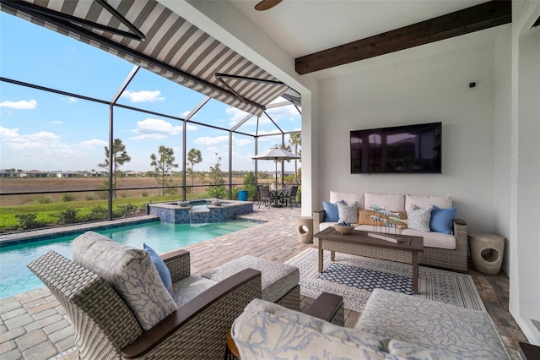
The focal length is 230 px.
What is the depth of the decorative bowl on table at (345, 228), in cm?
317.8
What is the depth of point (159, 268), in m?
1.536
